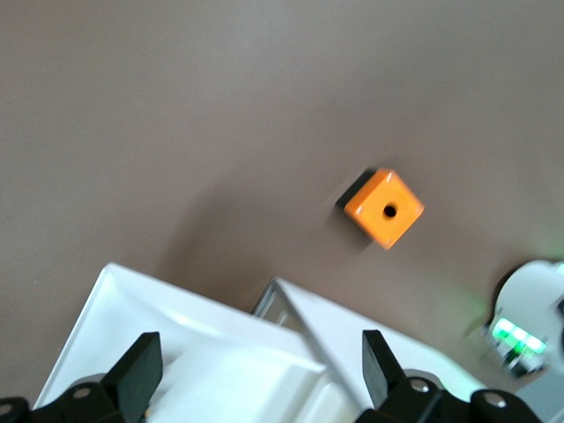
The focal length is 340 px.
1. Give me the side offset to the orange box @ column 379, row 202, measured from the fingertips.
About 0.137 m to the right, I think.
2. What's the along-axis gap between the gripper tips and the orange box @ column 379, row 202?
About 0.284 m.
3. vertical gripper-frame offset to the orange box @ column 379, row 202?
Jog 0.041 m up.
